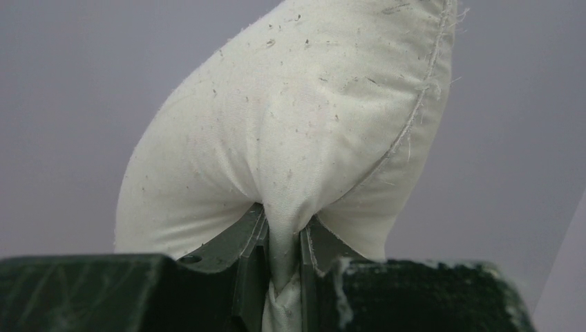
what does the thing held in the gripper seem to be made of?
it seems to be made of woven fabric.
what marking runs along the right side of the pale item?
a stitched seam with loose threads
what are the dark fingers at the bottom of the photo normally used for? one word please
gripping
Distance of pixel 23,92 from the lens? (Unit: mm)
334
The spot at 297,138 — depth? (Unit: mm)
106
Which has the larger distance to the camera, pixel 359,83 or pixel 115,163?
pixel 115,163
